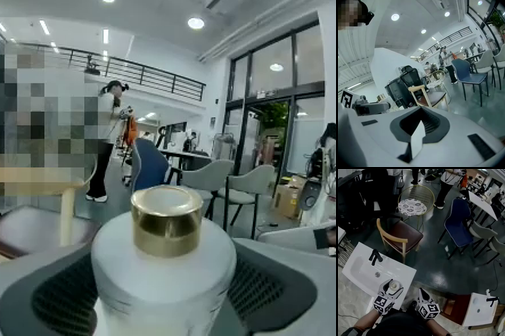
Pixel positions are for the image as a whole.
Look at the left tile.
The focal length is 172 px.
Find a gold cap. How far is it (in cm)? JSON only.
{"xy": [168, 217], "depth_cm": 5.7}
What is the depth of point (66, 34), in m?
4.899
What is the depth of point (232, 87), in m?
5.625
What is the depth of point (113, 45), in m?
5.526
